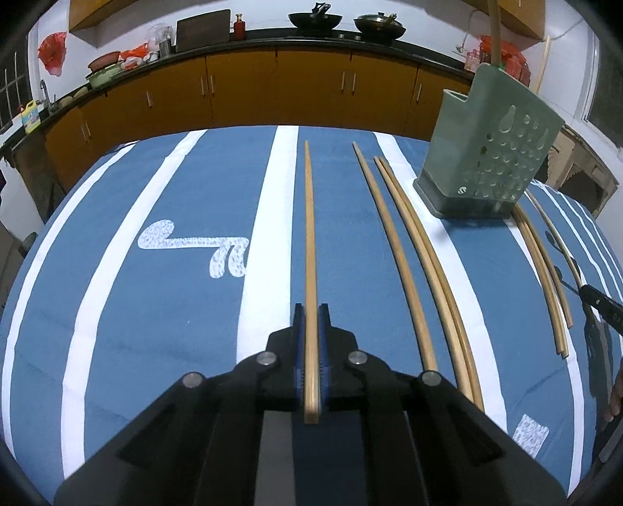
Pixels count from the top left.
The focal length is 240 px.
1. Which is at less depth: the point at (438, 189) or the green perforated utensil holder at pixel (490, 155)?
The green perforated utensil holder at pixel (490, 155) is closer to the camera.
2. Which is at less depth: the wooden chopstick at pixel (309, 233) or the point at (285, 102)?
The wooden chopstick at pixel (309, 233) is closer to the camera.
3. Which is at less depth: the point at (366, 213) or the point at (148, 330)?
The point at (148, 330) is closer to the camera.
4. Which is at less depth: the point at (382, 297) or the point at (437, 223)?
The point at (382, 297) is closer to the camera.
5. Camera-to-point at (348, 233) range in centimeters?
Approximately 17.1 centimeters.
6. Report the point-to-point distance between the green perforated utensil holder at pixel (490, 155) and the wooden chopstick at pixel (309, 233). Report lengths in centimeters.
I get 16.2 centimeters.
